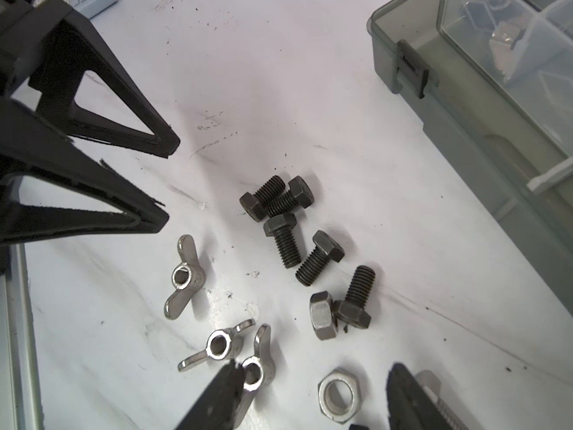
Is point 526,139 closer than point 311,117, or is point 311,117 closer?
point 526,139

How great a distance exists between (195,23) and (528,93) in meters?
0.324

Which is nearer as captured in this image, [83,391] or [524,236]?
[524,236]

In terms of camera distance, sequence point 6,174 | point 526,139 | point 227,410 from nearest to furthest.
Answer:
1. point 227,410
2. point 6,174
3. point 526,139

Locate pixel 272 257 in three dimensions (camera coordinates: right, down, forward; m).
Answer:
(-0.010, 0.029, 0.222)

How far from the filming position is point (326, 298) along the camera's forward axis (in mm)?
181

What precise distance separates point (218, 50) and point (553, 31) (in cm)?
27.6

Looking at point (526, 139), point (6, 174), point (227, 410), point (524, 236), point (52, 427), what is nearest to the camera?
point (227, 410)

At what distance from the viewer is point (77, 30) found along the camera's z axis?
0.161 metres

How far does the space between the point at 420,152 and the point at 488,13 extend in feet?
0.296

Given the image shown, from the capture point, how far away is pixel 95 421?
0.227 m

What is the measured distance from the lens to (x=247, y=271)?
225 mm

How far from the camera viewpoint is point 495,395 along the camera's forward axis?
0.155 metres

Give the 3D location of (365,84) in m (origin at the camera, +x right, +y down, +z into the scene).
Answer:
(0.067, -0.102, 0.242)

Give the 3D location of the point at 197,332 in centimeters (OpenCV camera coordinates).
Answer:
(-6.3, 8.0, 22.3)

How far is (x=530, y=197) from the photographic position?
0.440 feet

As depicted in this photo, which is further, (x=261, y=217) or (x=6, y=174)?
(x=261, y=217)

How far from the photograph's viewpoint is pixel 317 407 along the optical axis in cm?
18.2

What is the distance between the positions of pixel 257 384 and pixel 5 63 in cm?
18.6

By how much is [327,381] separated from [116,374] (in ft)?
0.532

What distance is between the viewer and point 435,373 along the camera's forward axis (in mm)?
167

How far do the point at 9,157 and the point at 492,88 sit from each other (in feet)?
0.900

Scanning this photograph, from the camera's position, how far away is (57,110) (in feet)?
0.605
